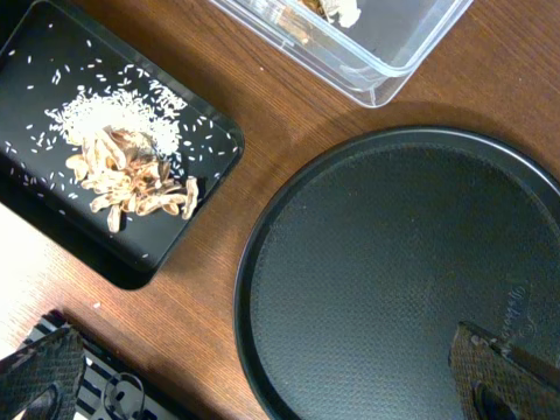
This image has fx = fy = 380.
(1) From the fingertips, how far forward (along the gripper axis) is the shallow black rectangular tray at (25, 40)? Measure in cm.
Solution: 33.9 cm
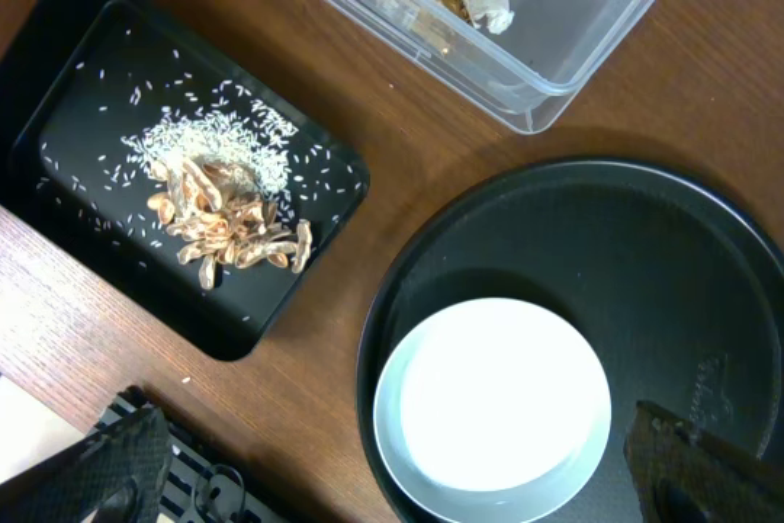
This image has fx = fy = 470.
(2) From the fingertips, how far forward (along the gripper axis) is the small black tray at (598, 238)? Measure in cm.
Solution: 28.0 cm
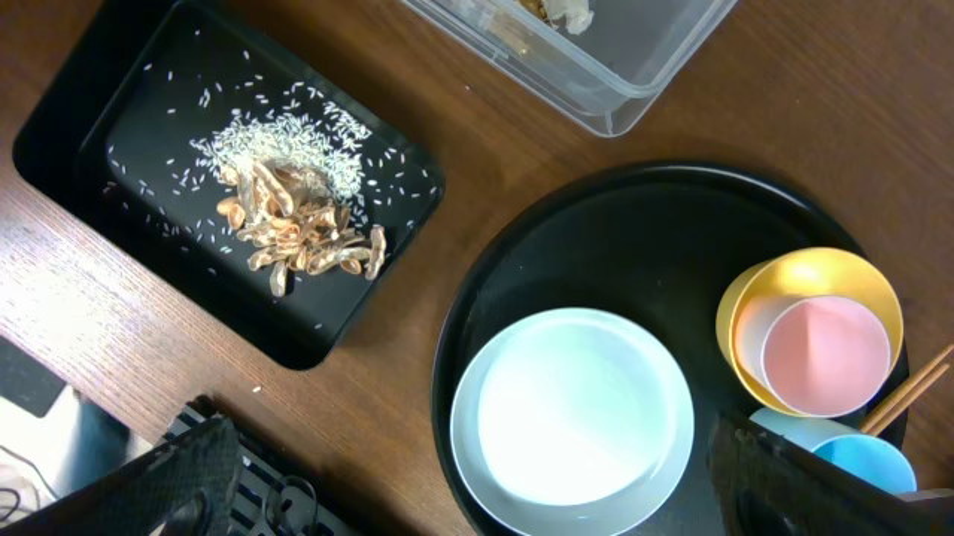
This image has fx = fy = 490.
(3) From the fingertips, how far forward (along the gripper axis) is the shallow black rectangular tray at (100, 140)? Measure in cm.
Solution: 31.5 cm
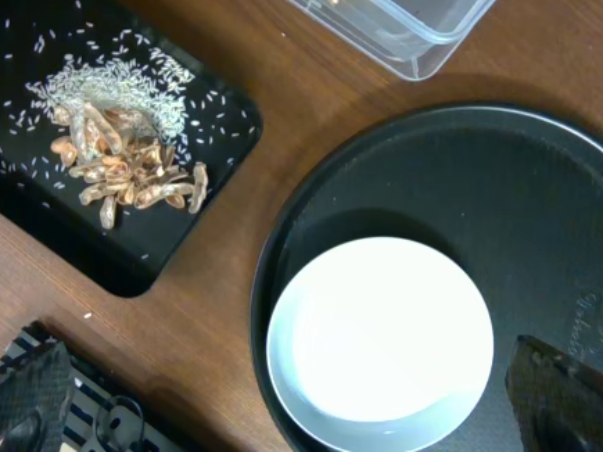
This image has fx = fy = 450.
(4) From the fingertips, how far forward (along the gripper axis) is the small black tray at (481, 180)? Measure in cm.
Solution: 28.0 cm
